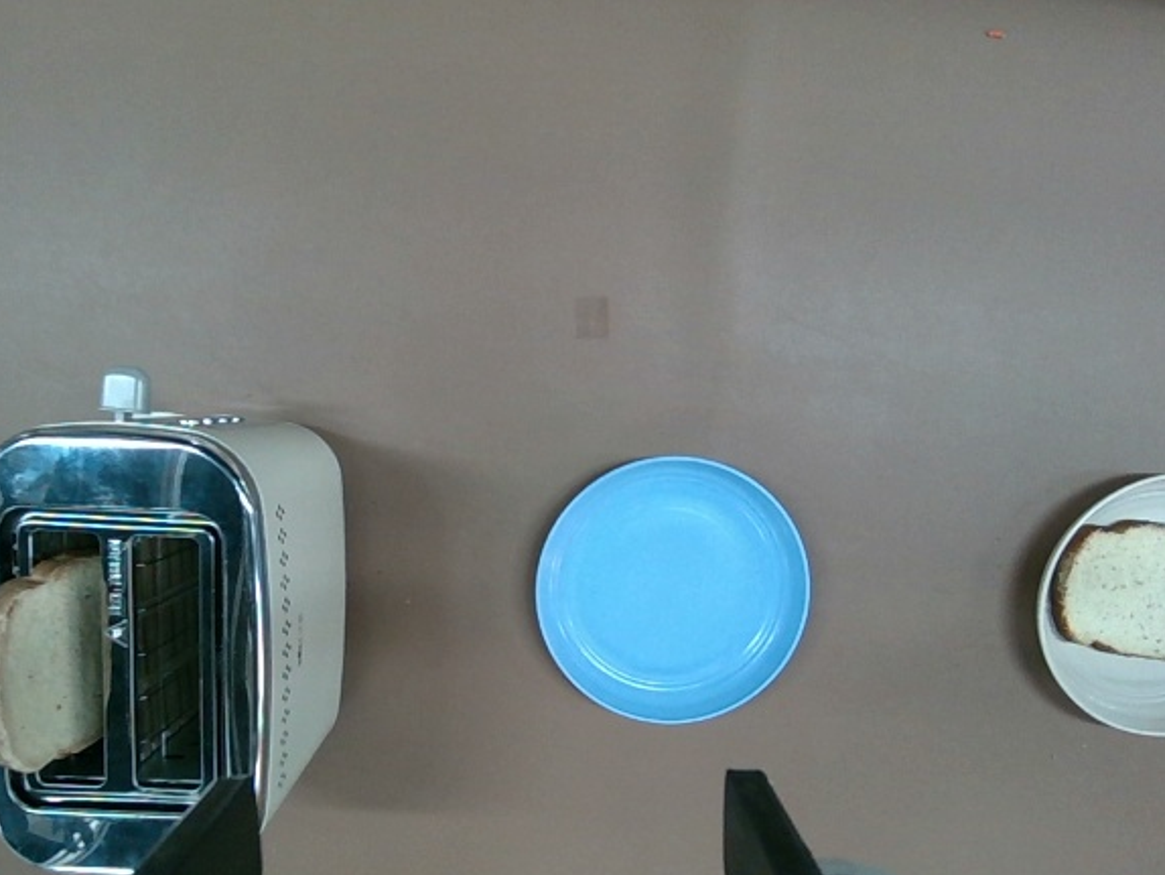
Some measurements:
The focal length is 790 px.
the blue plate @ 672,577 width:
19.9cm
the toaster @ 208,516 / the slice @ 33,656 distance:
10.8cm
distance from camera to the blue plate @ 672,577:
58.7cm
